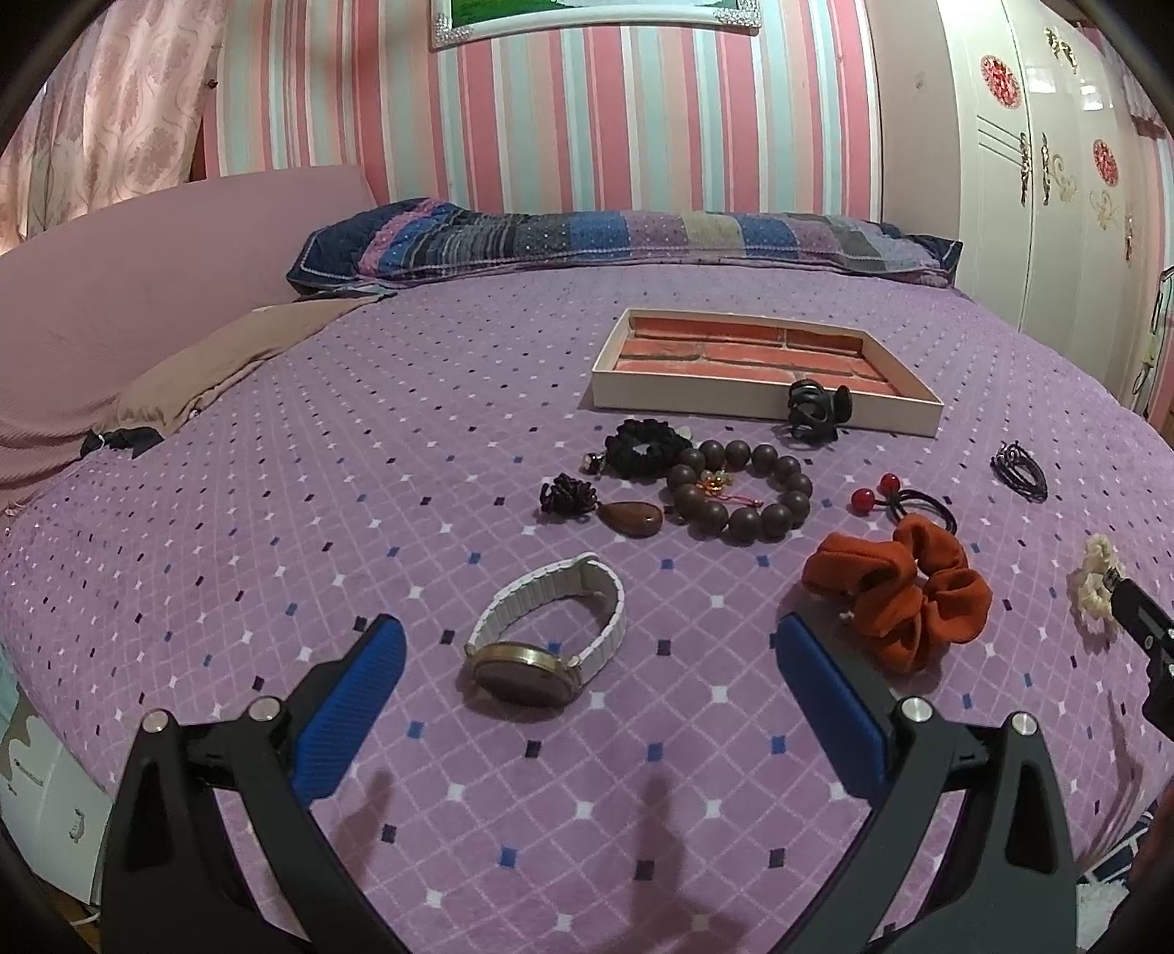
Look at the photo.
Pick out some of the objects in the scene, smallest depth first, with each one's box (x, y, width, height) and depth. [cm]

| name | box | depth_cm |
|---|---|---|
| orange scrunchie | [801, 514, 192, 160] | 15.8 |
| white wristwatch | [464, 553, 161, 154] | 16.8 |
| red cherry hair tie | [850, 473, 108, 62] | 24.8 |
| brown bead bracelet | [666, 440, 147, 103] | 29.4 |
| black scrunchie | [605, 419, 87, 60] | 30.2 |
| black hair tie | [788, 379, 65, 64] | 32.3 |
| white shallow box | [591, 308, 353, 129] | 32.6 |

